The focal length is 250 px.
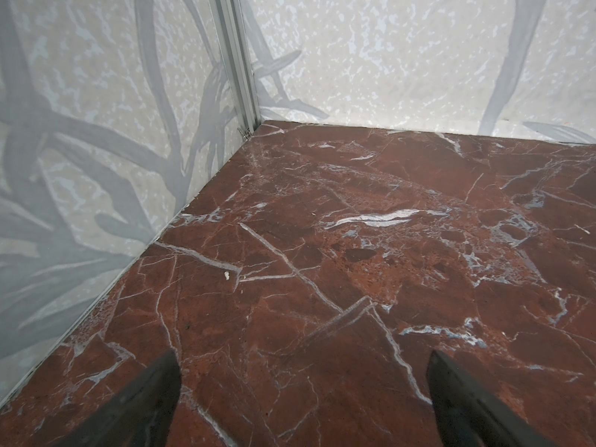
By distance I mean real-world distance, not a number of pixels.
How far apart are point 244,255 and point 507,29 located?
1.309ft

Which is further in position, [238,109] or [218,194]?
[238,109]

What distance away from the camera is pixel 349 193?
290 mm

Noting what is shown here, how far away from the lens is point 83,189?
259mm

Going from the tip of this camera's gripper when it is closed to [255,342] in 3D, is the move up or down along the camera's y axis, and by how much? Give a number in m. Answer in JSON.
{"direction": "down", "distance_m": 0.031}

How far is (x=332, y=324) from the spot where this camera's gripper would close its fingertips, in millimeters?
100

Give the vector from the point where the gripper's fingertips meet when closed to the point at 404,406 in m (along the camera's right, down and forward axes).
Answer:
(0.063, 0.053, 0.056)

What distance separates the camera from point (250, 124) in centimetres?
47.1

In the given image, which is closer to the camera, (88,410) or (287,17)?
(88,410)

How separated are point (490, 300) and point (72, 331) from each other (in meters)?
0.33

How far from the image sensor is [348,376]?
16.5 centimetres

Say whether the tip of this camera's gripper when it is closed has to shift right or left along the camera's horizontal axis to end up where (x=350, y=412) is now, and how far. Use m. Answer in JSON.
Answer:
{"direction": "right", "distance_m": 0.031}

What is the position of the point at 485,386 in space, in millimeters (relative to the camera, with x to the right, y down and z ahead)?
(116, 94, 153)

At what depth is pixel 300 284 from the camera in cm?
21.5

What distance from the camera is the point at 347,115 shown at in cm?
42.6

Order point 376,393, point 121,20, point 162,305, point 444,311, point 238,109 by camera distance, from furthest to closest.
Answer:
point 238,109, point 121,20, point 162,305, point 444,311, point 376,393

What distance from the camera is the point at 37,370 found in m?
0.19

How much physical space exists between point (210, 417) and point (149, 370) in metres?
0.10

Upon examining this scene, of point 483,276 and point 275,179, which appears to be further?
point 275,179

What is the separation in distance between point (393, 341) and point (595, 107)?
0.41 metres

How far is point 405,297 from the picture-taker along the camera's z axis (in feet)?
0.65

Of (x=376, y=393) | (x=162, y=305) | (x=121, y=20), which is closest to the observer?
(x=376, y=393)

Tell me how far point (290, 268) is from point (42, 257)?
0.755ft

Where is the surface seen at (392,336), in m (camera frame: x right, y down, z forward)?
(0.068, 0.075, 0.179)

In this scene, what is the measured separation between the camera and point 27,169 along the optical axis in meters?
0.22

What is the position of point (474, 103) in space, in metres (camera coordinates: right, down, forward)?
(0.255, -0.162, 0.357)

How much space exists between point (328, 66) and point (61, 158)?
35.5 centimetres
